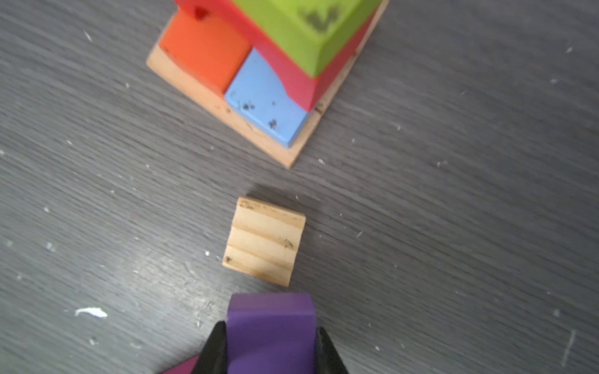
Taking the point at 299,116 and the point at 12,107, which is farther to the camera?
the point at 12,107

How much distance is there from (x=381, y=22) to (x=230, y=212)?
0.356ft

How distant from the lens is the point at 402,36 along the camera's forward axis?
122 millimetres

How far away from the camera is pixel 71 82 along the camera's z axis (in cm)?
11.7

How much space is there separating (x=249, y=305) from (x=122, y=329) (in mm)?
82

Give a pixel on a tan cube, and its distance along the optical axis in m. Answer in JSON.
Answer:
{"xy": [264, 241], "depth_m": 0.105}

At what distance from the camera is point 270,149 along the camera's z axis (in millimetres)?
106

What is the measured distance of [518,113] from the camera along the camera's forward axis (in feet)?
0.404

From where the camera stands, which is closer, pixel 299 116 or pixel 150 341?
pixel 299 116

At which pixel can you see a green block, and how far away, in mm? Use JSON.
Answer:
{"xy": [296, 10], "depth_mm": 47}

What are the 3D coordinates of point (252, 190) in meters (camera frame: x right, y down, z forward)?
(-0.023, 0.002, 0.119)

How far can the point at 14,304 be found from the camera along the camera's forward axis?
11.5cm

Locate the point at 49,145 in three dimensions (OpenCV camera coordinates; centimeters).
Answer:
(-12.5, -2.0, 11.6)

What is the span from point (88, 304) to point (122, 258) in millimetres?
29

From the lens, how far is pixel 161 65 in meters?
0.104

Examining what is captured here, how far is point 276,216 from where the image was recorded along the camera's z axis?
0.106 m

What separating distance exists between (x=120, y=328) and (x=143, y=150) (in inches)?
3.29

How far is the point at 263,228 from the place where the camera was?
0.345 feet

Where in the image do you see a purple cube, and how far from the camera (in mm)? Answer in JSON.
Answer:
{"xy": [270, 357], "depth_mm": 83}
